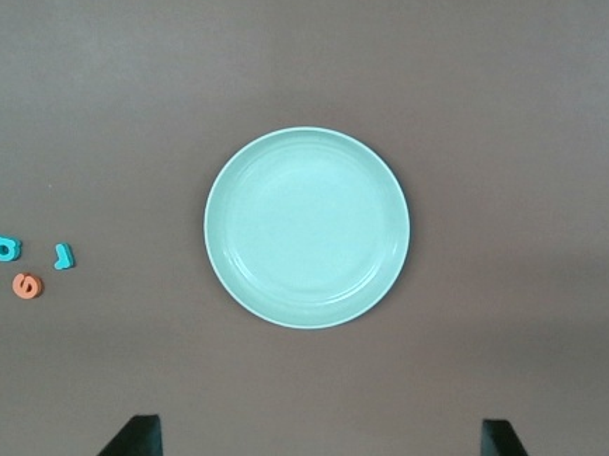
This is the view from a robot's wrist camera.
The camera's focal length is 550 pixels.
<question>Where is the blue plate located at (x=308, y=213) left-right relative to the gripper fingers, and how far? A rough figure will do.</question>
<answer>Best guess: 40 mm left.</answer>
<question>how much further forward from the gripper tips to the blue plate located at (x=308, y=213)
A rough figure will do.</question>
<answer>Roughly 388 mm.</answer>
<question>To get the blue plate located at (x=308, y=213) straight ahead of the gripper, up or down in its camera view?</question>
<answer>Up, toward the blue plate located at (x=308, y=213).</answer>
